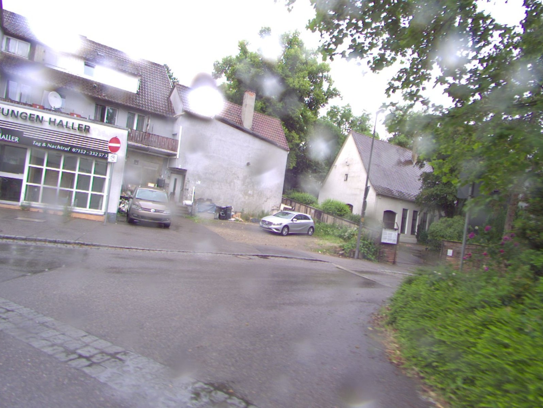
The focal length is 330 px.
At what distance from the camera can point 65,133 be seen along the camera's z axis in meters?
13.8

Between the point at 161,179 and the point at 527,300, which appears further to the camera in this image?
the point at 161,179

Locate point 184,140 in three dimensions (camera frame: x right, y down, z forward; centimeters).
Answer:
(-635, -446, 2523)

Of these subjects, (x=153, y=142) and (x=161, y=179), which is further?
(x=161, y=179)

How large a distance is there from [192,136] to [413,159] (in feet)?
81.0

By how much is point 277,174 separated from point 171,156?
8684 millimetres

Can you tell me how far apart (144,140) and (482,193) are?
22.2 metres

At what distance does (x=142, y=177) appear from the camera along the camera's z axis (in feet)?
82.1

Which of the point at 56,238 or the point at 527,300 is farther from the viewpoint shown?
the point at 56,238

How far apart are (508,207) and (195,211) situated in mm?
23412

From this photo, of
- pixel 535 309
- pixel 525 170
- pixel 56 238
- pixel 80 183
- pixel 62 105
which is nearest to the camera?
pixel 535 309

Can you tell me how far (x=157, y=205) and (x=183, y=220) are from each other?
6246 mm

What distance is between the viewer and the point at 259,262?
11093 mm

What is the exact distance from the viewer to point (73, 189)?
13900 mm

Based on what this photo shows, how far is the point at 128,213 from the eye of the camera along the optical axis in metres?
17.5

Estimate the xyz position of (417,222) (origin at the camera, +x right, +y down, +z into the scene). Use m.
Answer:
(14.63, 1.82, 32.77)

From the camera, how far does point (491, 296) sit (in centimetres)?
354

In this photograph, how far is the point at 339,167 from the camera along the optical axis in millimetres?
35429

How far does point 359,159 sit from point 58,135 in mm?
25567

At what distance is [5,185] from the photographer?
56.2ft

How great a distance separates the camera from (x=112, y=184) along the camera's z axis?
14.3 metres

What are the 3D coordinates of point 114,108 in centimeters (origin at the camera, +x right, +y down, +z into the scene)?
(-1084, -634, 2402)

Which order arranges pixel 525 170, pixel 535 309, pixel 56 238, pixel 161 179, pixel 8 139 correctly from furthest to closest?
pixel 161 179 → pixel 8 139 → pixel 56 238 → pixel 525 170 → pixel 535 309
